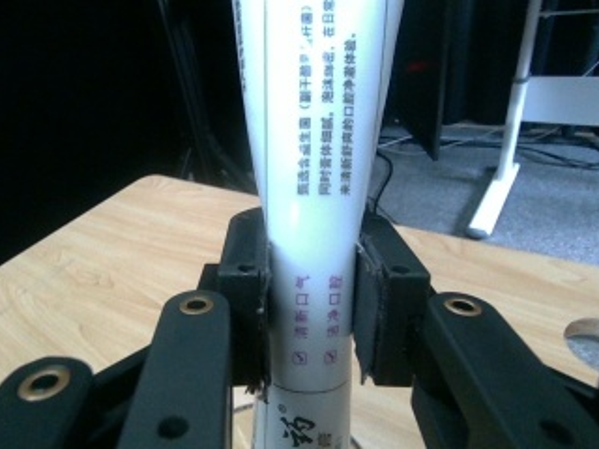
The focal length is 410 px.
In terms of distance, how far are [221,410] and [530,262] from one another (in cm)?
37.6

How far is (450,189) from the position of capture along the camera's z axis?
164.9 cm

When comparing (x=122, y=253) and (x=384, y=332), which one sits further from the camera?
(x=122, y=253)

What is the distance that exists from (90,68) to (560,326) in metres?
1.18

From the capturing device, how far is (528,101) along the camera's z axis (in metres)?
1.45

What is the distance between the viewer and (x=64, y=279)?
16.13 inches

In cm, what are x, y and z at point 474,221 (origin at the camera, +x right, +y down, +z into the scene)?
(57.2, -0.9, 138.9)

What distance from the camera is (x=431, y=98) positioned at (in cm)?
154.5

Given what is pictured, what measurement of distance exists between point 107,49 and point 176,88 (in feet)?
1.02

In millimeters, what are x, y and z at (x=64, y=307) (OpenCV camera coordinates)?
(-226, 80, 373)

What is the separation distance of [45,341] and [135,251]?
13.1 centimetres

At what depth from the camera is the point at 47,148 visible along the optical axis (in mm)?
972

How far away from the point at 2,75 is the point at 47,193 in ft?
0.95

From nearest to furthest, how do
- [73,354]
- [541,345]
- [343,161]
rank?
[343,161]
[541,345]
[73,354]

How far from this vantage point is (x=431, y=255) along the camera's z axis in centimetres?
38.5

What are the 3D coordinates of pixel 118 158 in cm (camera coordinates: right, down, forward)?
(-55.8, -20.5, 121.2)

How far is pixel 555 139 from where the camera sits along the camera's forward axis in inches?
73.18

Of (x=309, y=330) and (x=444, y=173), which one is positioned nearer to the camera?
(x=309, y=330)

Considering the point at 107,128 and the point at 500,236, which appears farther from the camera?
the point at 500,236

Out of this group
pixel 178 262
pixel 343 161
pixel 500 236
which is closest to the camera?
pixel 343 161

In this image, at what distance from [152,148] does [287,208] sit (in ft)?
4.56

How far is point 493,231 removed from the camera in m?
1.39

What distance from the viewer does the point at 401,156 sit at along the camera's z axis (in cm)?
193.7
